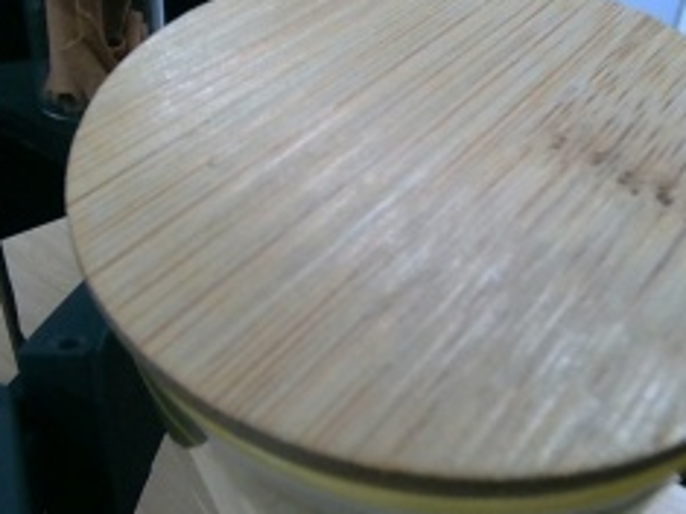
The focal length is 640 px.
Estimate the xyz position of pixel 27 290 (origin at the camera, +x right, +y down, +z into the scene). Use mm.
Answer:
(-271, 29, 543)

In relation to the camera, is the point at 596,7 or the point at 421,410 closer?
the point at 421,410

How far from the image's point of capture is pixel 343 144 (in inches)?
1.98

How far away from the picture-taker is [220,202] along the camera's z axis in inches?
1.81

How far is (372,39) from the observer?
0.199 ft

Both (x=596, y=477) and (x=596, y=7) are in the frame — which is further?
(x=596, y=7)

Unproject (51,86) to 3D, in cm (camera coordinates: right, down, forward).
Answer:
(-13.9, -8.2, 29.8)

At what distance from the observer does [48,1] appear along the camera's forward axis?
0.277 metres

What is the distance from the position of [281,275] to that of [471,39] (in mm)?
34

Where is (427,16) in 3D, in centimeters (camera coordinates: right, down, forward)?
(0.9, -2.5, 6.4)

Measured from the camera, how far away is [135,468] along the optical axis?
77 mm

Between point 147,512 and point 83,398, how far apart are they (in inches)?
13.41

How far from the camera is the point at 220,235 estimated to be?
0.044m

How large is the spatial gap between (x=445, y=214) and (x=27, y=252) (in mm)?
626

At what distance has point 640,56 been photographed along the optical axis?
5.9cm

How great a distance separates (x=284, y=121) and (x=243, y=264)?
15 mm

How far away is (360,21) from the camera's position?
0.206 ft

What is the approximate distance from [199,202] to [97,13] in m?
0.280

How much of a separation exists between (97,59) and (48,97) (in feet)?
0.110

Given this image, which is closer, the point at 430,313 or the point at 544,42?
the point at 430,313

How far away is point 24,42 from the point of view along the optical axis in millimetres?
1255
